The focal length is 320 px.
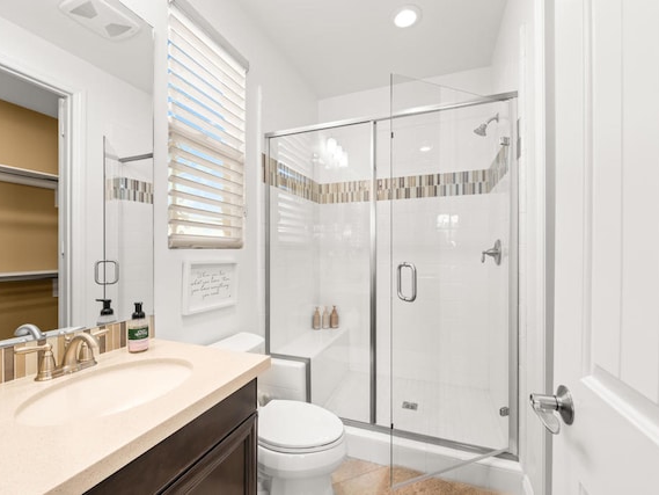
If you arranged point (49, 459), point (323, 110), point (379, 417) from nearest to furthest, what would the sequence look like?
point (49, 459) < point (379, 417) < point (323, 110)

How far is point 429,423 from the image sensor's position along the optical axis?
1.71 metres

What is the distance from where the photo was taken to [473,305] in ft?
5.83

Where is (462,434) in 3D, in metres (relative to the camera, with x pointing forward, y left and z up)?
(1.68, -0.70, -0.98)

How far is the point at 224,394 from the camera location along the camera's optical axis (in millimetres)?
841

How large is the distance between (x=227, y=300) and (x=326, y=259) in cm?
103

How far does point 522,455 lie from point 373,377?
0.92 meters

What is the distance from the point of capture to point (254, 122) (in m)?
2.01

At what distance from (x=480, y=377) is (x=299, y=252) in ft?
4.71

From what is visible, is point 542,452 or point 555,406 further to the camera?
point 542,452

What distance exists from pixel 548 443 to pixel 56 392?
1.70 metres

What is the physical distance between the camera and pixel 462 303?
1787mm

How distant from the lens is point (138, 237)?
1.23m

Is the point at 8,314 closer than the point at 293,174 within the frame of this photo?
Yes

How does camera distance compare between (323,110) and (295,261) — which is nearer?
(295,261)

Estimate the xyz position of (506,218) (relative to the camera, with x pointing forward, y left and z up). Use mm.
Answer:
(1712, -942, 154)

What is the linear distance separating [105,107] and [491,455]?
2.29 m

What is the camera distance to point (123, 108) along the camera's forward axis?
1163mm

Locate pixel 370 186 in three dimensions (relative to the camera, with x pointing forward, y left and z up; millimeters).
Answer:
(2445, -308, 472)

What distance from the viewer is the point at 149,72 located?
4.17ft

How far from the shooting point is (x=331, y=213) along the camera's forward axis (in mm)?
2601

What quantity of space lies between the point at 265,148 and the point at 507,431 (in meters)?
2.19

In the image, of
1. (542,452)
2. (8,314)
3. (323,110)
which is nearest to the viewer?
(8,314)
